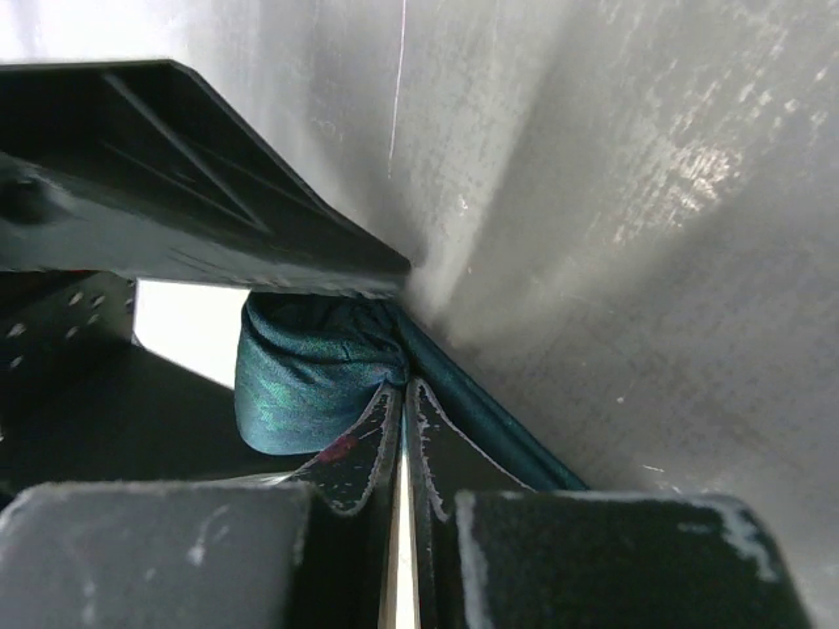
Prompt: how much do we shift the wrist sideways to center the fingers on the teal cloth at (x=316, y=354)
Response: 2.3 centimeters to the left.

